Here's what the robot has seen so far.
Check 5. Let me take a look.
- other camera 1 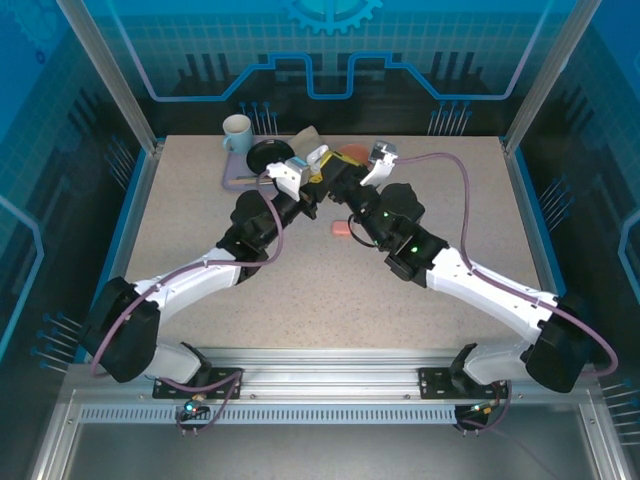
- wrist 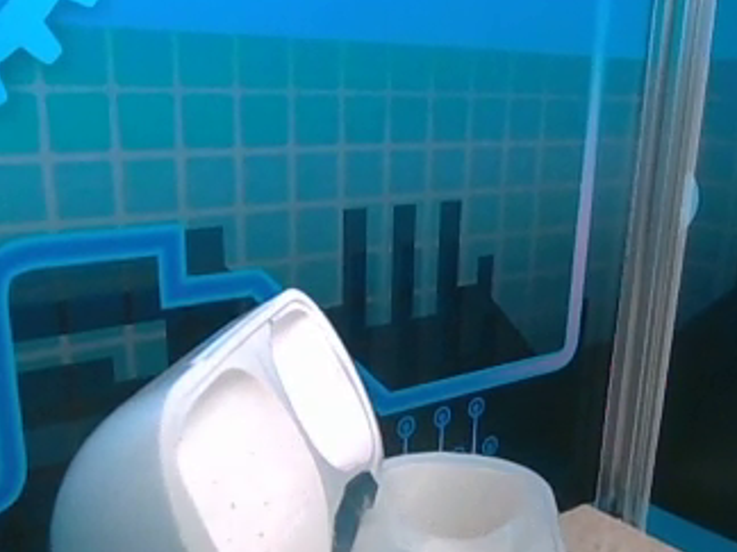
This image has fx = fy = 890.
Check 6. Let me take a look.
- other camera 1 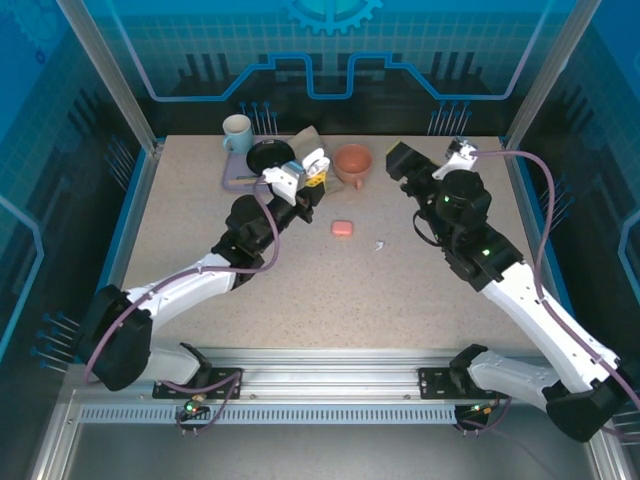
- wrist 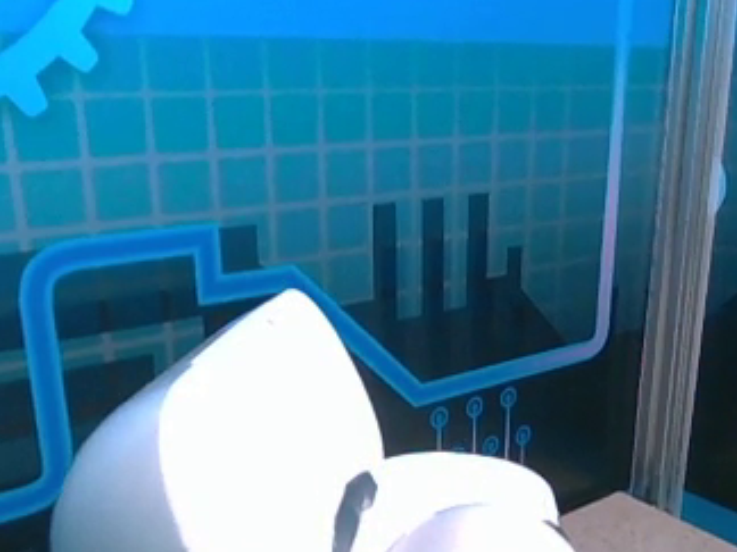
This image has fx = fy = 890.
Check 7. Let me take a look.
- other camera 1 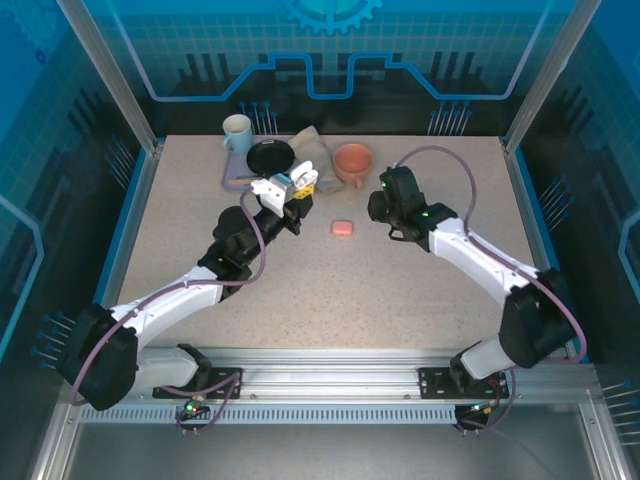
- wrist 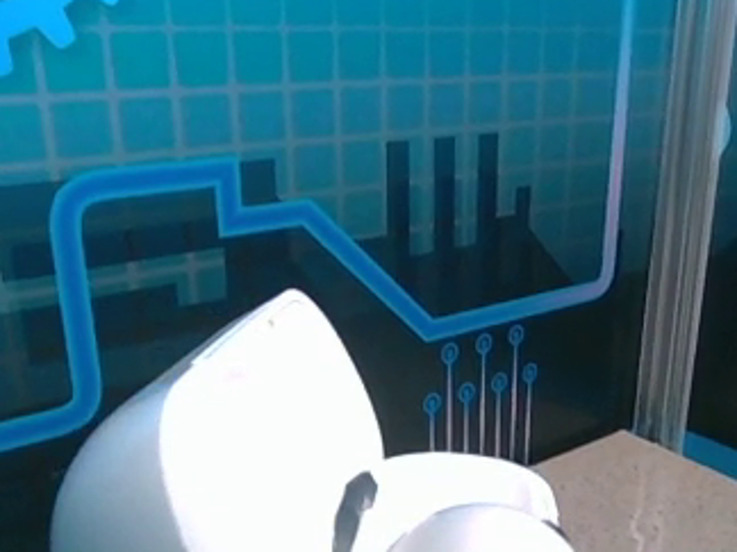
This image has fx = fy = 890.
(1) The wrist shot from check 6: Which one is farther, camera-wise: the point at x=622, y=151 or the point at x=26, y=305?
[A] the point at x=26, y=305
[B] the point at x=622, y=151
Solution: B
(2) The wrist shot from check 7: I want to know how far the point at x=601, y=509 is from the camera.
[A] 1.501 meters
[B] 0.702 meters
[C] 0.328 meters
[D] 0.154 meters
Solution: B
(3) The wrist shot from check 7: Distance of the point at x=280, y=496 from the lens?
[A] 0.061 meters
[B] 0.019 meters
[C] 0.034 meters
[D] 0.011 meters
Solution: A
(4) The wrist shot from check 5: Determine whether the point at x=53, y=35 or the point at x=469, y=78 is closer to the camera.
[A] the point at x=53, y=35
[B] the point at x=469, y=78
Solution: A
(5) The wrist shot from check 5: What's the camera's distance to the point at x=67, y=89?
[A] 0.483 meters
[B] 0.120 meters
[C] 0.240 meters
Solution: A
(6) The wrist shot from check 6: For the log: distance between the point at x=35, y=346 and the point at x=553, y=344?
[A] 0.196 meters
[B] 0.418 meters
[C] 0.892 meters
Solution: B
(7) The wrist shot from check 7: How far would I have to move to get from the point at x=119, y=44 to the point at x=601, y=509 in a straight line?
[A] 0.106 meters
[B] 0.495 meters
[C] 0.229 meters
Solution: B
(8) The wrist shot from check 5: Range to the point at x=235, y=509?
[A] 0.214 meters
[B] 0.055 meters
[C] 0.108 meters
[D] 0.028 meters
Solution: B
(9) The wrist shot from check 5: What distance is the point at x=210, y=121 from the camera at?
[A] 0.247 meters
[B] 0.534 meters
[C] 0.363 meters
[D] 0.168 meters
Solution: B
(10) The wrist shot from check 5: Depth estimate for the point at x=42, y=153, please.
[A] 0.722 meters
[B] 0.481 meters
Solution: B
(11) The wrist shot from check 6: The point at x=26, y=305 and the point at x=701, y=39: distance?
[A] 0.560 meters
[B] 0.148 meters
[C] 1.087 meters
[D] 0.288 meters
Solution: A
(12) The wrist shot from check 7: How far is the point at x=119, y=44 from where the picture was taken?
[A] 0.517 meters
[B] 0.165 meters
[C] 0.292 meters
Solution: A
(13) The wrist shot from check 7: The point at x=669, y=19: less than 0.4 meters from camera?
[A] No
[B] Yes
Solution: A
